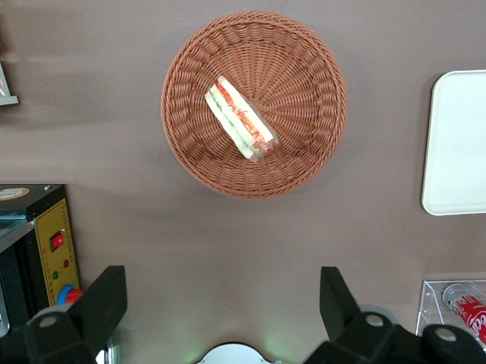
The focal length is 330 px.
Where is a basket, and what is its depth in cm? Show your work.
Pixel: (308, 67)
Endpoints: (253, 11), (253, 198)
Span in pixels = 198 - 11 = 187 px
Real span: about 29.1 cm
Distance = focal length * real span / span in pixels = 330 * 29.1 / 187 = 51.4 cm
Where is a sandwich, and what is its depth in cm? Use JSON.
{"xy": [241, 118], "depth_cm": 48.5}
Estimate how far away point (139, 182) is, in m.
0.609
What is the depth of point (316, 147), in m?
0.558
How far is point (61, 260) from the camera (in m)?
0.581
